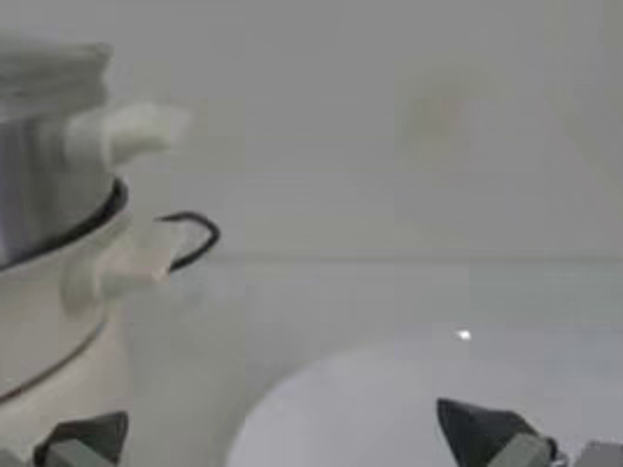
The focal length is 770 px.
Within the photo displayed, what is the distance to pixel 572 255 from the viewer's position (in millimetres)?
751

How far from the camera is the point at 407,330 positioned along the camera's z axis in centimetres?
59.3

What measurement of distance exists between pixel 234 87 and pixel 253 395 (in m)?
0.302

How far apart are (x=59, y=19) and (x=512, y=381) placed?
480 mm

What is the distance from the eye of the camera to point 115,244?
359 mm

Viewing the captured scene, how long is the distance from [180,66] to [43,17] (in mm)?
129

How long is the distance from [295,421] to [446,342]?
0.457ft

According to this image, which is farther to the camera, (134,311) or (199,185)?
(199,185)

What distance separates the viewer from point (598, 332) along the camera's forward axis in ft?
1.967

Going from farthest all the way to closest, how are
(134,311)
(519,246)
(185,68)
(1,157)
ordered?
1. (519,246)
2. (185,68)
3. (134,311)
4. (1,157)

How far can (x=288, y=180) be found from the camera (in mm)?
715

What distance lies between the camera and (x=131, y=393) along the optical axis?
0.497 metres

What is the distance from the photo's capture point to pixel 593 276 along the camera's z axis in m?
0.709

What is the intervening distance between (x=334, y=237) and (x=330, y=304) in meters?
0.114

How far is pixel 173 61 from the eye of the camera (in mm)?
678

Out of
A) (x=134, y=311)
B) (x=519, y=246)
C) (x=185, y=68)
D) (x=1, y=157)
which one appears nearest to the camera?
(x=1, y=157)

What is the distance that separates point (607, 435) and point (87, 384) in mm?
292

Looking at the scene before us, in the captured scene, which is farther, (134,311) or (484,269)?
(484,269)

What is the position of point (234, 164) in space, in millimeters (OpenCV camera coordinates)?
(-73, -63, 709)

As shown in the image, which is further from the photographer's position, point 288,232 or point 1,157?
point 288,232

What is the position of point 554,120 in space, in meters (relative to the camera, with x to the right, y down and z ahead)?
(0.216, -0.101, 0.710)

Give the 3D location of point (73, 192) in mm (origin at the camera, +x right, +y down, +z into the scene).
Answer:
(-104, -18, 329)

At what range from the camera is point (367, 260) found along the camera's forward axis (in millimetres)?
732
